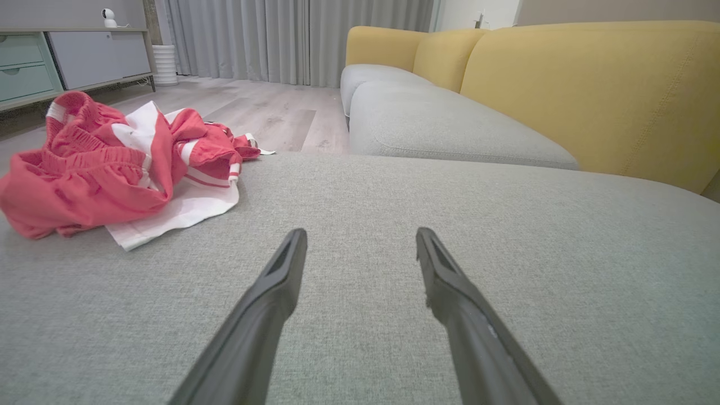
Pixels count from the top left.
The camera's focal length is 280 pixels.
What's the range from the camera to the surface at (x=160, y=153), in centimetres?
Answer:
23.3
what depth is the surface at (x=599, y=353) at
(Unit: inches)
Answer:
6.8
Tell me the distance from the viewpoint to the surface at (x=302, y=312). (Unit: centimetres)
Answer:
17.9
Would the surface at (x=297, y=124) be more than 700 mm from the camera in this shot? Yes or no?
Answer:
Yes.
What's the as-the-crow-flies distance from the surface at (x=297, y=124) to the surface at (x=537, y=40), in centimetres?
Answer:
140.0
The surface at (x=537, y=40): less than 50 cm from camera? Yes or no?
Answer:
No.
